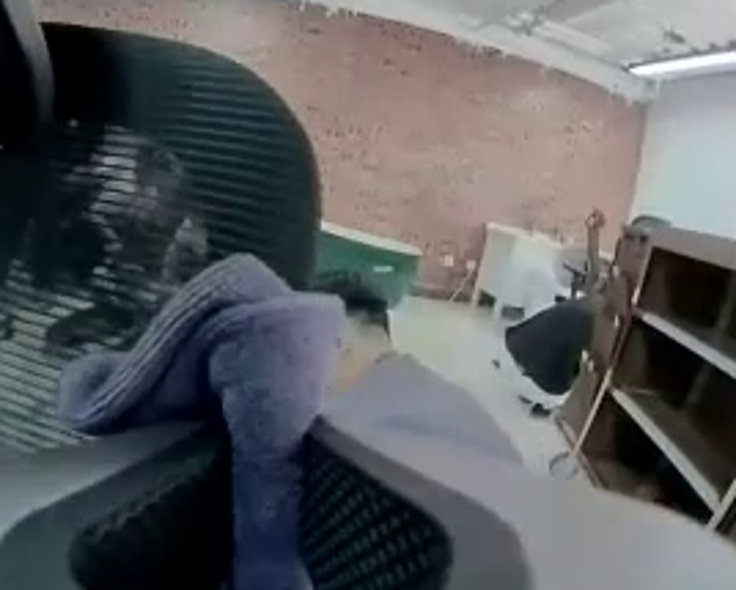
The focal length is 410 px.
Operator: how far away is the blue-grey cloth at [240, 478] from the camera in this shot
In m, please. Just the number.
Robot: 0.095
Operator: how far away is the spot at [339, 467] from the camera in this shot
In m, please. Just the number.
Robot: 0.090
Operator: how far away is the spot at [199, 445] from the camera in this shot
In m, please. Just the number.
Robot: 0.087
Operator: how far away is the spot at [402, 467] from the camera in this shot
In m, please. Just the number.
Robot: 0.083
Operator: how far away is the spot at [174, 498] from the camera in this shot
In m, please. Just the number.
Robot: 0.075
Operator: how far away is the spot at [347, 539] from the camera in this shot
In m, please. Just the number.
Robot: 0.088
